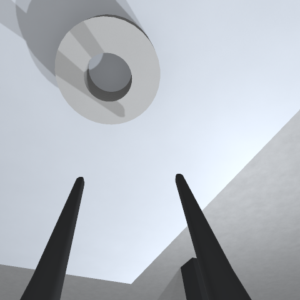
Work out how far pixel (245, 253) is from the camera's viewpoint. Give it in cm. 171.5 centimeters
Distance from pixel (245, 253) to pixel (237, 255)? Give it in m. 0.068 meters
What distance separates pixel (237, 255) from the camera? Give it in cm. 173.5 centimeters
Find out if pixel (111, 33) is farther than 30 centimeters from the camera nope
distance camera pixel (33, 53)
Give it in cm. 13.2 centimeters
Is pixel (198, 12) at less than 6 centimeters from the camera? nope
